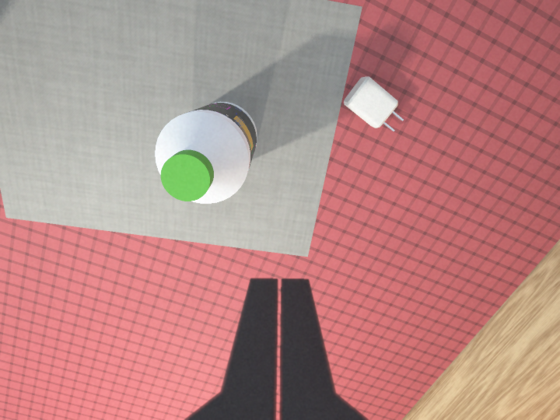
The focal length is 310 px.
The distance between the lens and the plug near <371, 103> is 11.6 inches.
The camera is separated from point <213, 367> by 18.2 inches.
The estimated distance from the bottle near <206, 152> to the plug near <371, 103> is 6.9 inches.
Measured in 3D, the distance from point <52, 53> to point <213, 290> is 12.1 inches.
From point <213, 367> to point <387, 58> it is 18.1 inches.
